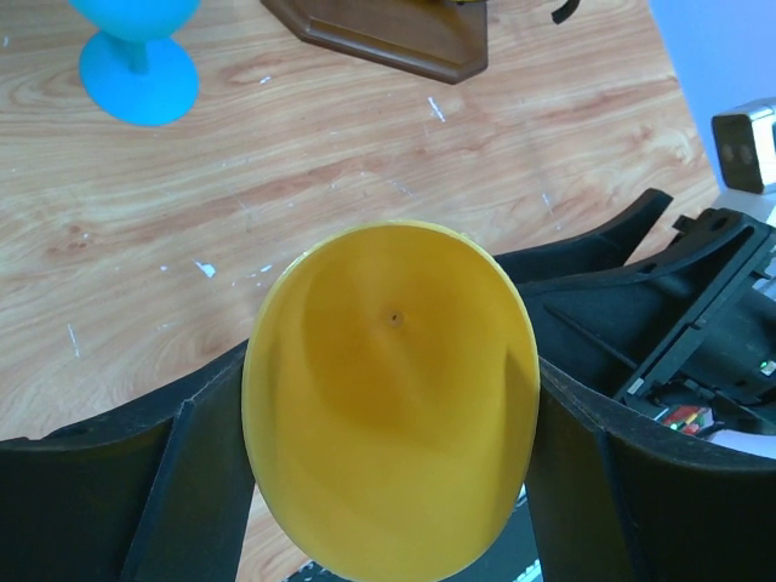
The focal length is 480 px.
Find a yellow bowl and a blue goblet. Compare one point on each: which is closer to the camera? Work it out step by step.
Yellow bowl: pixel (392, 372), depth: about 16.0 cm
Blue goblet: pixel (138, 73), depth: about 33.1 cm
Compare the depths: 16.0 < 33.1
Closer: yellow bowl
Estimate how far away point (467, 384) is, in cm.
14.6
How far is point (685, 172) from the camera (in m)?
0.588
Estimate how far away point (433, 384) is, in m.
0.155
